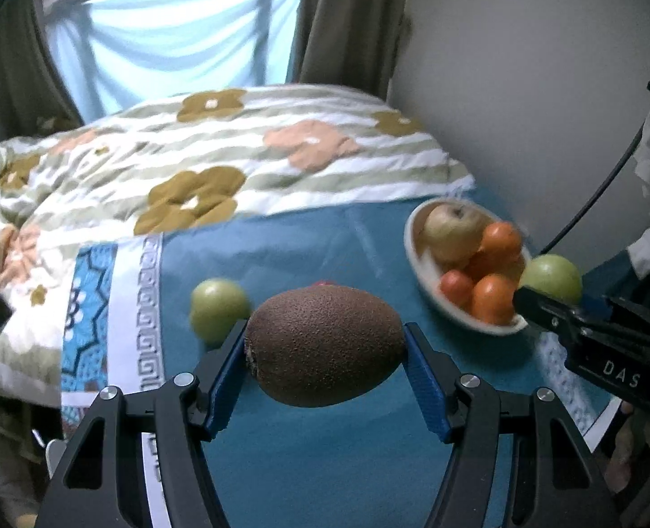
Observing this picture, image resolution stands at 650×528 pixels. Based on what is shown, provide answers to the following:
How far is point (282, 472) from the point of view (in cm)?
17.2

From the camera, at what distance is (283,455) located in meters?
0.181

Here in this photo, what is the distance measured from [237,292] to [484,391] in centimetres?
19.5

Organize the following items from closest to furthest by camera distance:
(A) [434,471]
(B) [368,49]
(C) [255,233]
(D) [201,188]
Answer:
(A) [434,471] → (C) [255,233] → (D) [201,188] → (B) [368,49]

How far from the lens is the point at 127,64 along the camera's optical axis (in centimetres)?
81.0

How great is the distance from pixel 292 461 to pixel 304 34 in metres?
1.508

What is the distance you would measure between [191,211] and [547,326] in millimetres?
640

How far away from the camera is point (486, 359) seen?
250mm

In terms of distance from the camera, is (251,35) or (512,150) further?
(251,35)

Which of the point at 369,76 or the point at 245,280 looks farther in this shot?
the point at 369,76

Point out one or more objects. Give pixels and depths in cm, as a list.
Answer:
- brown kiwi (324,346): 9.1 cm
- bowl (416,261): 27.2 cm

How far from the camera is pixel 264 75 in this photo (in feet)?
3.961

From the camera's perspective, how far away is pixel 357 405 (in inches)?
8.44

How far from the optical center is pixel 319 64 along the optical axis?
1.120 meters

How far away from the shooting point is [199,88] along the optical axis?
110.7 cm

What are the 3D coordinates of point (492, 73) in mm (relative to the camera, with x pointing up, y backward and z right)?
(693, -691, 614)

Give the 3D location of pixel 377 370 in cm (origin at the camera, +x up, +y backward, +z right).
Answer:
(-4.0, -9.6, 1.9)

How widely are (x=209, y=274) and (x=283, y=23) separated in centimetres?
142.7
